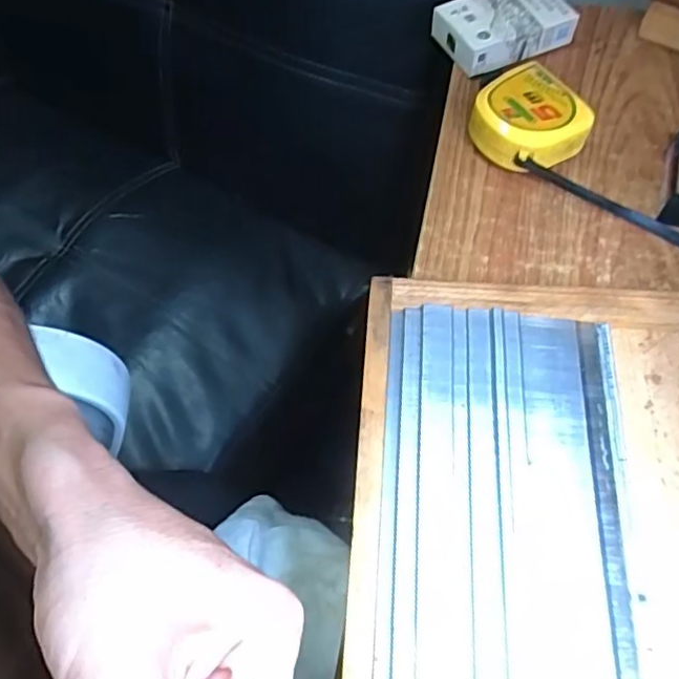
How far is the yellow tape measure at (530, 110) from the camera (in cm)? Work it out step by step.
Endpoints: (486, 85), (570, 159)
Actual size: about 7.2 cm
Size in pixels = sqrt((570 - 486)^2 + (159 - 85)^2) = 112 px
Focal length: about 630 px
Distance = focal length * actual size / size in pixels = 630 * 7.2 / 112 = 40.5 cm
